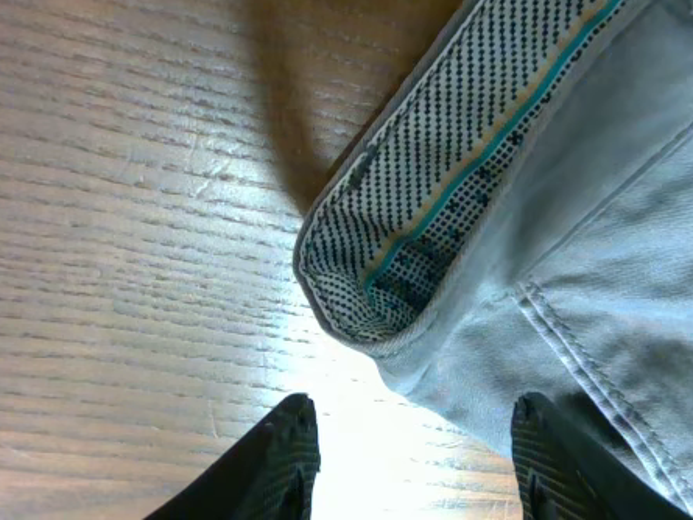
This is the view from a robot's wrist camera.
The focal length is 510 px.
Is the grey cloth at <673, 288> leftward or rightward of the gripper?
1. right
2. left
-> 1
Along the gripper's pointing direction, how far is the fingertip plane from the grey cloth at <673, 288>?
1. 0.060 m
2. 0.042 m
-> 2
